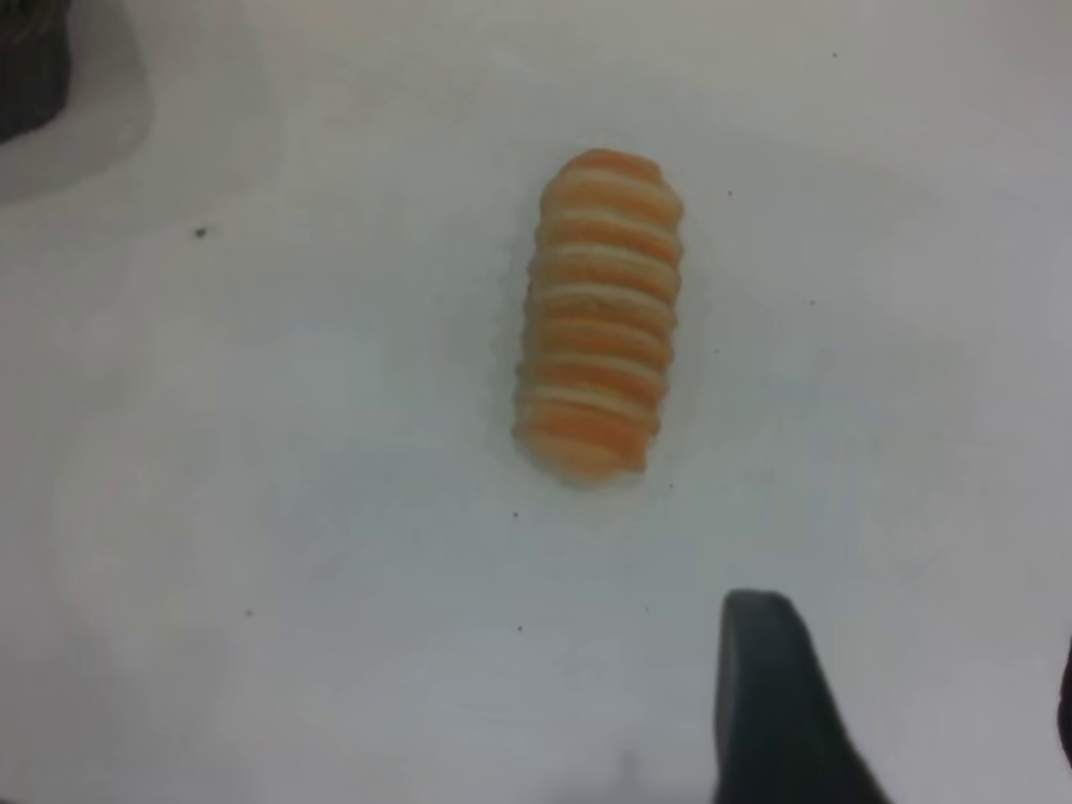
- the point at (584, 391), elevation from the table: 4.1 centimetres
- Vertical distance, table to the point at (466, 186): 0.0 centimetres
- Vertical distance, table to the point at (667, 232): 3.0 centimetres
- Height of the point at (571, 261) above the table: 3.9 centimetres
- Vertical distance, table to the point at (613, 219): 3.9 centimetres
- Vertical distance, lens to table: 40.6 centimetres
